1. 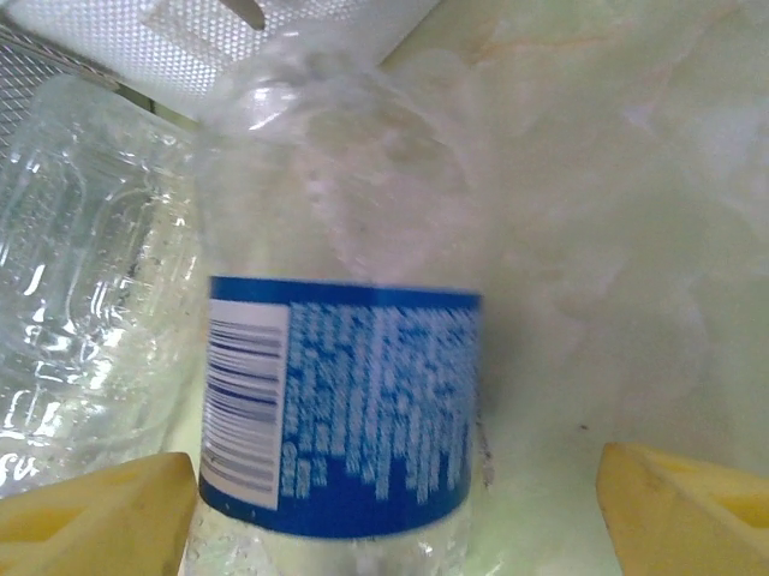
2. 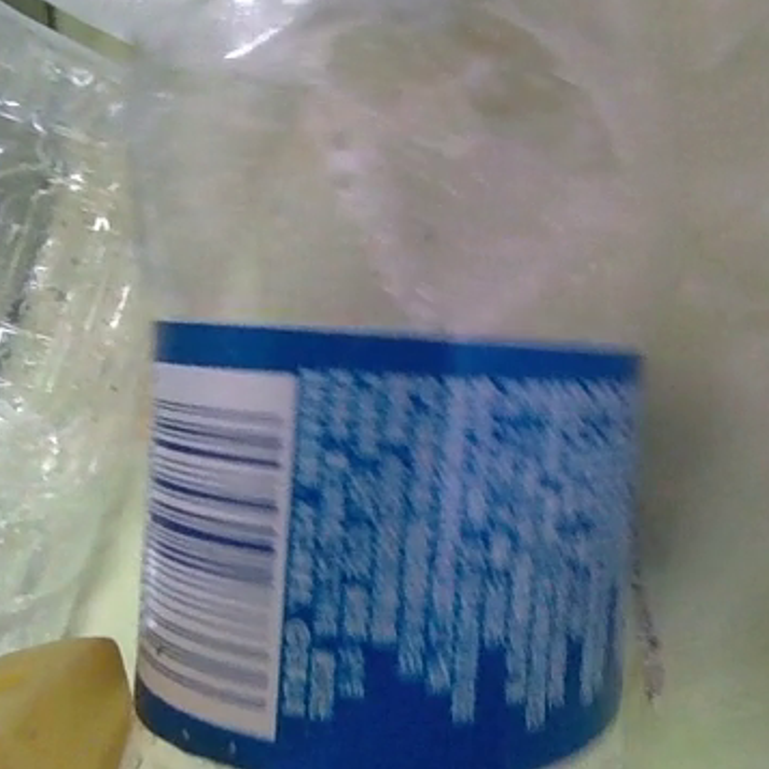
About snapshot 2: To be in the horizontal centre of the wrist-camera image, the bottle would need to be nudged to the right.
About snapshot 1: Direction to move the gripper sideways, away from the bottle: right.
